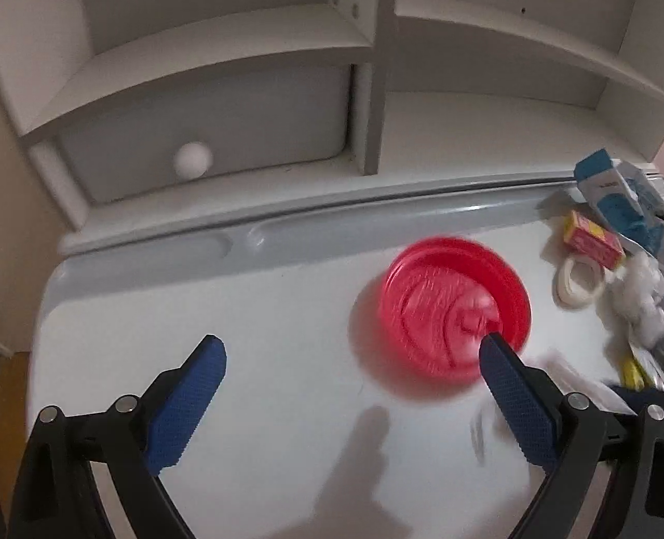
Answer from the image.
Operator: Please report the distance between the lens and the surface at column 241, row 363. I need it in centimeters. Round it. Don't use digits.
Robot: sixteen centimetres
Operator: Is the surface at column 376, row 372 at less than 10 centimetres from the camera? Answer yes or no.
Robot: no
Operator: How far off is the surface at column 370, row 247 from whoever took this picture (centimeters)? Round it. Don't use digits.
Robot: twenty centimetres
